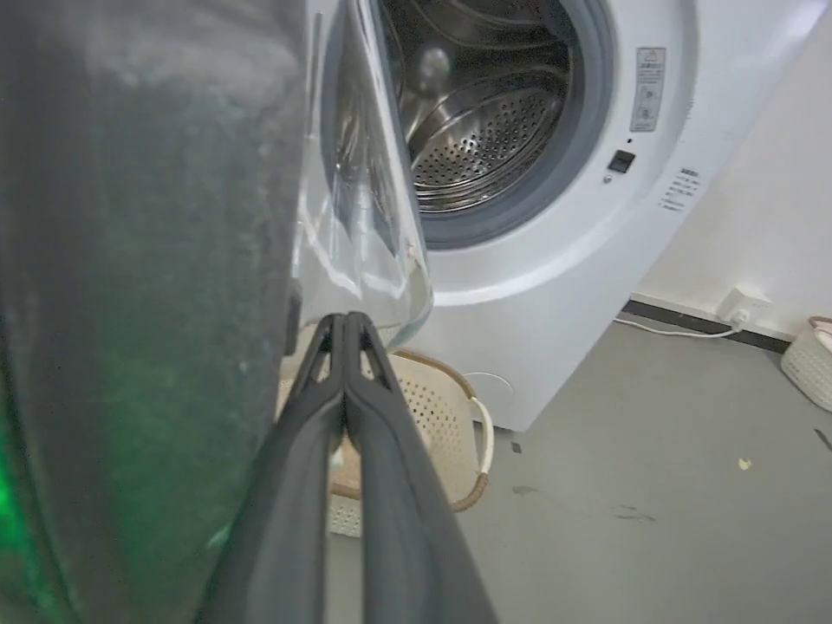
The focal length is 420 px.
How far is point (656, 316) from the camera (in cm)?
114.7
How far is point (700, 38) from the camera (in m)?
0.372
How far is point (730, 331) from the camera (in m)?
1.115
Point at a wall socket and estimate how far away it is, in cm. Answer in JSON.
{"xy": [746, 300], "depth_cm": 104.6}
